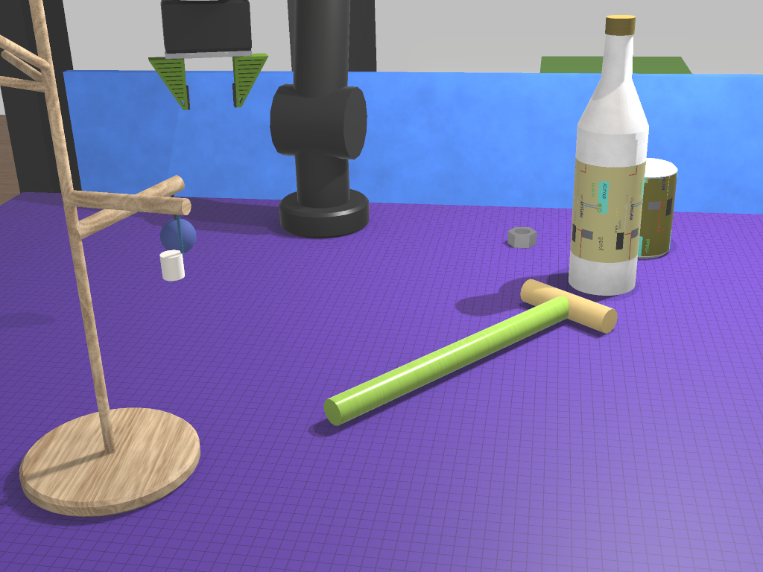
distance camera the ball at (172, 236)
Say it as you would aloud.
Seventy-six centimetres.

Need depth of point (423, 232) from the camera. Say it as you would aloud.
One hundred twenty-seven centimetres.

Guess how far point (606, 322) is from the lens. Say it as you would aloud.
Ninety-seven centimetres.

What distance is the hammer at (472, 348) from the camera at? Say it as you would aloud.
Ninety-one centimetres.

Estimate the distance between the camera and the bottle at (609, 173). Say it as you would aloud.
One hundred one centimetres.

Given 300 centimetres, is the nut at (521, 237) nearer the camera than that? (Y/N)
Y.

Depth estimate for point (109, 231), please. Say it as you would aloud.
One hundred thirty-one centimetres.

